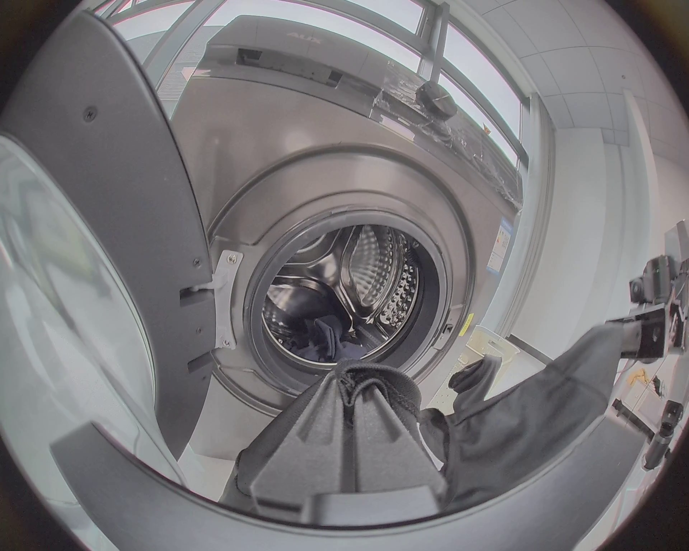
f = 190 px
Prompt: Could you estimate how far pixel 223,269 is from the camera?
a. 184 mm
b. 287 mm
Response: a

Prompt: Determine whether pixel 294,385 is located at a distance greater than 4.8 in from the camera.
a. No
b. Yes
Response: b

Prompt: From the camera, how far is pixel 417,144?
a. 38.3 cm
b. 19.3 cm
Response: b

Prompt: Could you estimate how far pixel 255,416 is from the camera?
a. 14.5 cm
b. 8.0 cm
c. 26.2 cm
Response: c

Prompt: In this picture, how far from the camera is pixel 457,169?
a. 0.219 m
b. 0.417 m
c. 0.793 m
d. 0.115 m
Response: a

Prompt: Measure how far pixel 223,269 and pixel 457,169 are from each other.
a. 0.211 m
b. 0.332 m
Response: b

